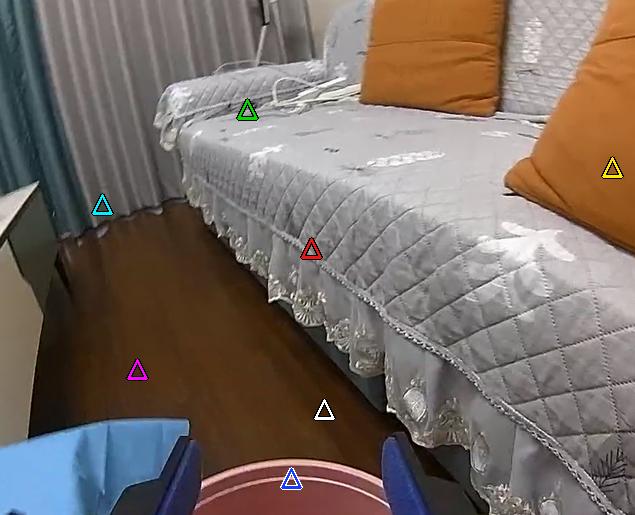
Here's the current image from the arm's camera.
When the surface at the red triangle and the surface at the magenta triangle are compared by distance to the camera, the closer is the surface at the red triangle.
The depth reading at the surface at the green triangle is 159.9cm.
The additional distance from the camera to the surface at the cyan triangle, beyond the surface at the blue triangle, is 165.5cm.
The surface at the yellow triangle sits 30.7cm from the camera.
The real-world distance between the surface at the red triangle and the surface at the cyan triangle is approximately 170.7cm.
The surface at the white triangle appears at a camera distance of 75.0cm.
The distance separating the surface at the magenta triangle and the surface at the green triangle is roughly 108.3cm.
